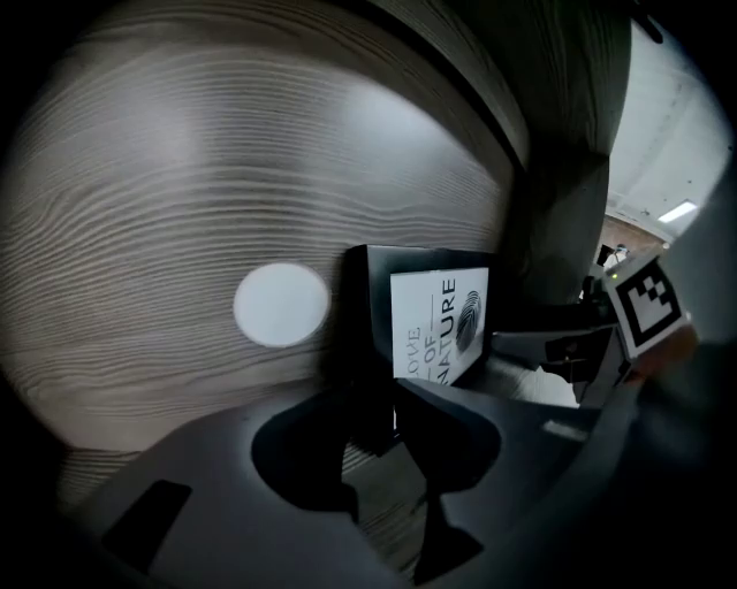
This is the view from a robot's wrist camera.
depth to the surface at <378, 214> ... 0.090 m.
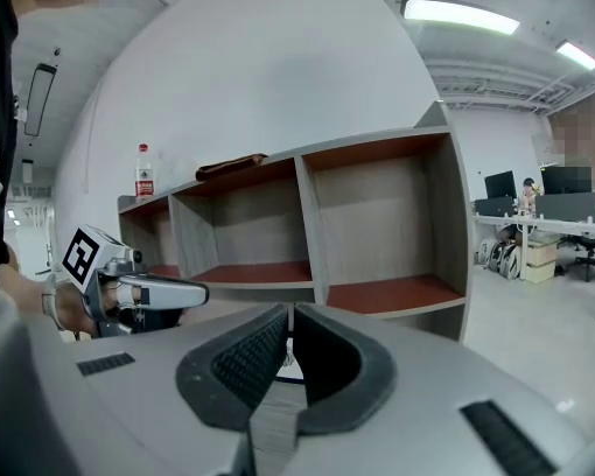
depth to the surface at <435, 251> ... 0.331 m.
